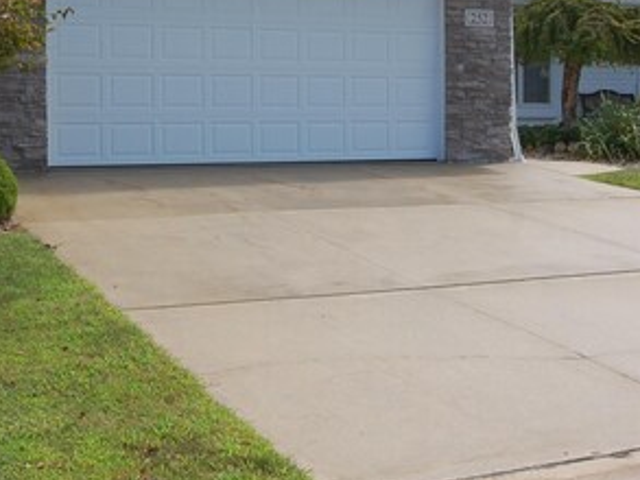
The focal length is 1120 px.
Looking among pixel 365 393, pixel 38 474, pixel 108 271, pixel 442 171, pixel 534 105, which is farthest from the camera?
pixel 534 105

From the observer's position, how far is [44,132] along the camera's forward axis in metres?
13.5

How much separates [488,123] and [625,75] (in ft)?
26.9

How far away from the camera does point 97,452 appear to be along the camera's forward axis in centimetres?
487

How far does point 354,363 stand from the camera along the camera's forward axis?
6.49 metres

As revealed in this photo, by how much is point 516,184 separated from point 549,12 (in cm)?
539

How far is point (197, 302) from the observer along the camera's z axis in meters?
7.73

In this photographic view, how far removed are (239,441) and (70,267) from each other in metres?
3.79

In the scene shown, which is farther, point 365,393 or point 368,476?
point 365,393

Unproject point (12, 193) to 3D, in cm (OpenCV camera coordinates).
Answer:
(-278, -42, 998)

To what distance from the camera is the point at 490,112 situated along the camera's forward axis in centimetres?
1628

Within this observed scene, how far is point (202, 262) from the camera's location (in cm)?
895

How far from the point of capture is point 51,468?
15.4 feet

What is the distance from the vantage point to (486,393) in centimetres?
608

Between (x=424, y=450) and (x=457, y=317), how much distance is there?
97.6 inches

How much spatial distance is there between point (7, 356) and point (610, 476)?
125 inches

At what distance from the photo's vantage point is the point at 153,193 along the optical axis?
478 inches

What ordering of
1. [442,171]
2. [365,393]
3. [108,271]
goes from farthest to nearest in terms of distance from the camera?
[442,171], [108,271], [365,393]

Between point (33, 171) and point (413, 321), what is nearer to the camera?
point (413, 321)

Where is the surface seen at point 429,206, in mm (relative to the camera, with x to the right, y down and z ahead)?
(1173, -370, 12177)

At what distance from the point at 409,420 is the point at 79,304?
8.75ft

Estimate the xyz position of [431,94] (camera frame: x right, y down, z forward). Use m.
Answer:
(1.59, -2.08, 16.03)

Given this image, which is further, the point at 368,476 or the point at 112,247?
the point at 112,247
